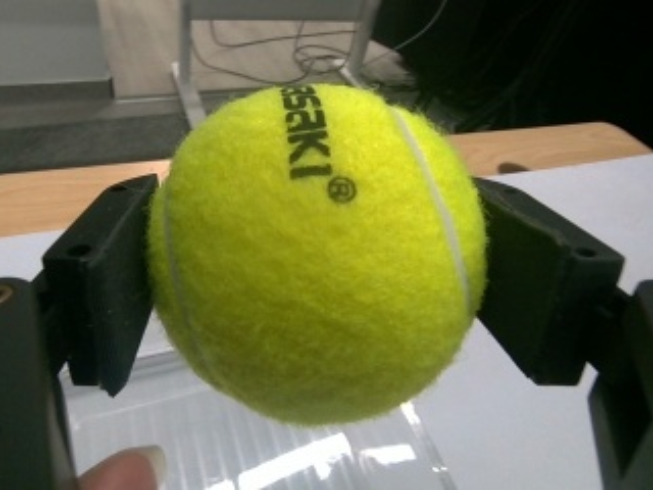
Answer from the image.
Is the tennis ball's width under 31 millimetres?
no
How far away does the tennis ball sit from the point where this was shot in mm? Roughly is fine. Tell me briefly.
Roughly 74 millimetres from the viewpoint.
